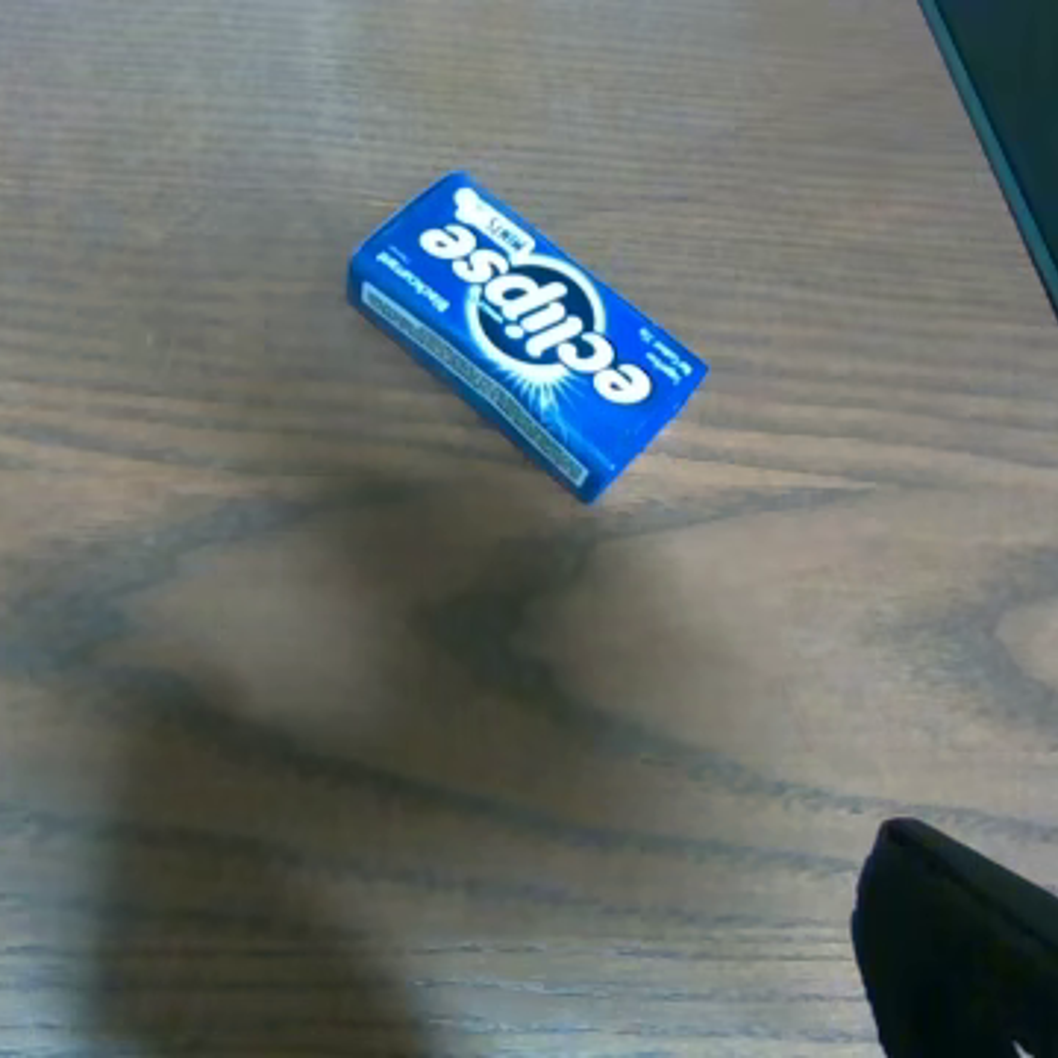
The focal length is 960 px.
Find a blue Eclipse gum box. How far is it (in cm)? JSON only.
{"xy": [518, 327], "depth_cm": 20.8}
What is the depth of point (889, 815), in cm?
20.0
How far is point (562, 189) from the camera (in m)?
0.25
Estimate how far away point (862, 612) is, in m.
0.22
